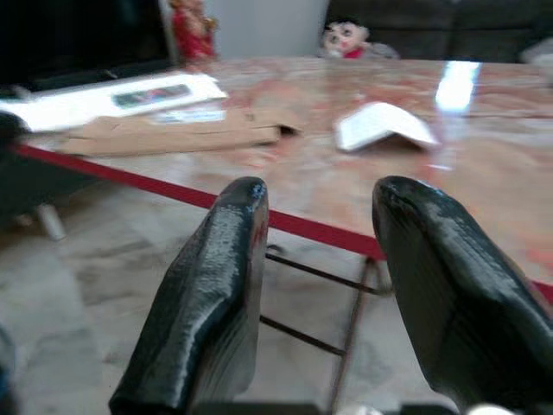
- I'd like the distance from the camera to point x=483, y=116. Tell me briefly.
- The distance between the lens and point x=483, y=116 is 467 mm.
- Point x=102, y=112 is how far from the camera? Tell me briefly.
- Relative to the camera, point x=102, y=112 sits at a depth of 523 mm.
- What's the depth to point x=285, y=170? Tell me briefly.
- Point x=285, y=170 sits 336 mm from the camera.
